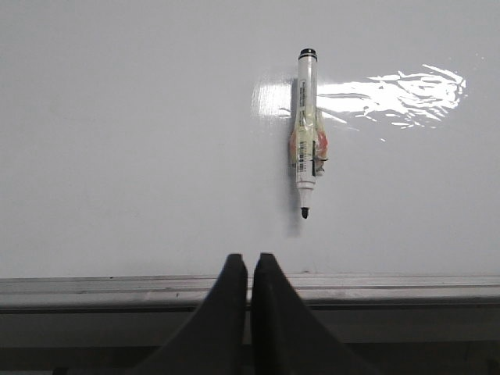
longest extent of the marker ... 136 millimeters.
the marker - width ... 17 millimeters.
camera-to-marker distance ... 295 millimeters.
